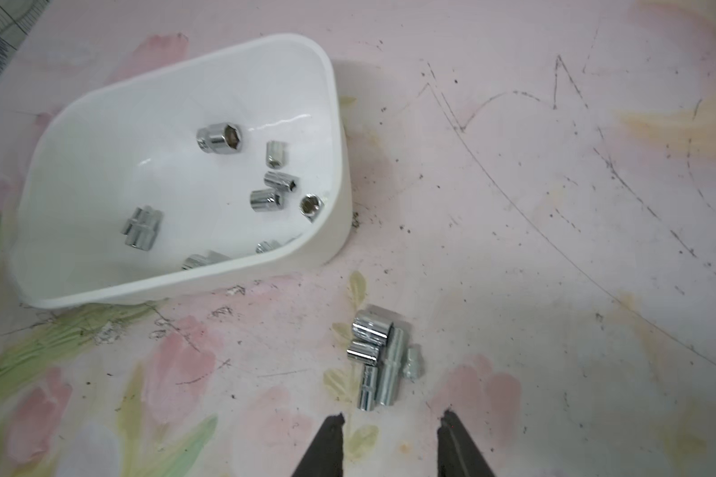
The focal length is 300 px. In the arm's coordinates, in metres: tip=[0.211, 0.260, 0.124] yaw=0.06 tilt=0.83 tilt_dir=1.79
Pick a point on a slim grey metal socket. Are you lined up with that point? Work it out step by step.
Slim grey metal socket: at (386, 395)
Going straight down, the gripper lands at: (417, 403)
Gap right in the picture ≈ -0.021 m
Gap up in the picture ≈ 0.004 m
Picture right, in the arm's axes = (cos(yaw), sin(yaw)) = (cos(0.06), sin(0.06)) = (0.998, 0.060)
Picture up, in the arm's axes = (-sin(yaw), cos(yaw)) = (-0.060, 0.998)
Move = gap right * picture right + gap up * picture up = -0.021 * (0.998, 0.060) + 0.004 * (-0.060, 0.998) = (-0.021, 0.003) m
New position = tip + move = (0.211, 0.260) + (-0.021, 0.003) = (0.190, 0.263) m
Length of the move = sqrt((-0.021)^2 + 0.003^2) = 0.021 m
Lined up (within 0.02 m)? 0.021 >= 0.02, so no
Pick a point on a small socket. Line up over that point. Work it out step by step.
Small socket: at (266, 201)
Going straight down, the gripper lands at: (417, 403)
Gap right in the picture ≈ -0.122 m
Gap up in the picture ≈ 0.144 m
Picture right, in the arm's axes = (cos(yaw), sin(yaw)) = (cos(0.06), sin(0.06)) = (0.998, 0.060)
Picture up, in the arm's axes = (-sin(yaw), cos(yaw)) = (-0.060, 0.998)
Move = gap right * picture right + gap up * picture up = -0.122 * (0.998, 0.060) + 0.144 * (-0.060, 0.998) = (-0.130, 0.136) m
New position = tip + move = (0.211, 0.260) + (-0.130, 0.136) = (0.081, 0.396) m
Length of the move = sqrt((-0.130)^2 + 0.136^2) = 0.188 m
Already lined up (within 0.02 m)? 0.188 >= 0.02, so no
